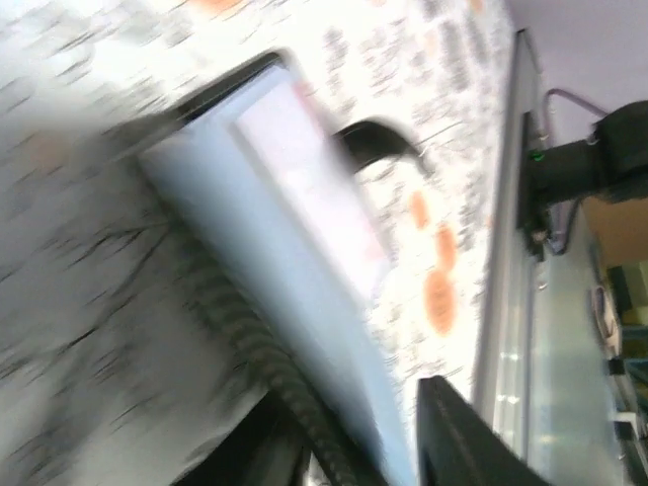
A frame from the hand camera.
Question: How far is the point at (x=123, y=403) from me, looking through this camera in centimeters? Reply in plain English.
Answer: Measured from the camera, the point at (x=123, y=403) is 10.8 centimetres away.

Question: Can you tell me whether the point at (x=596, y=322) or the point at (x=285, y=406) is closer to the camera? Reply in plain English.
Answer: Of the point at (x=596, y=322) and the point at (x=285, y=406), nearest the camera position is the point at (x=285, y=406).

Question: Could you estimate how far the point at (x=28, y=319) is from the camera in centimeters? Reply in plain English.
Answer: In camera coordinates, the point at (x=28, y=319) has a depth of 9.7 centimetres.

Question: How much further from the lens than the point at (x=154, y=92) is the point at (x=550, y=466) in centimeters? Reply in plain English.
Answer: Relative to the camera, the point at (x=550, y=466) is deeper than the point at (x=154, y=92) by 23.3 centimetres.

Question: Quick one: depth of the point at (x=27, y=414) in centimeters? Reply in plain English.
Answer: The point at (x=27, y=414) lies at roughly 9.3 centimetres from the camera.

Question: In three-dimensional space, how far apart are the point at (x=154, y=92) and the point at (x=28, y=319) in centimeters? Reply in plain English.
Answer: The segment joining the point at (x=154, y=92) and the point at (x=28, y=319) has a length of 7.0 centimetres.

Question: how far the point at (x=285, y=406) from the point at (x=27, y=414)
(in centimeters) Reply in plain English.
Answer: From the point at (x=285, y=406) to the point at (x=27, y=414) it is 5.6 centimetres.

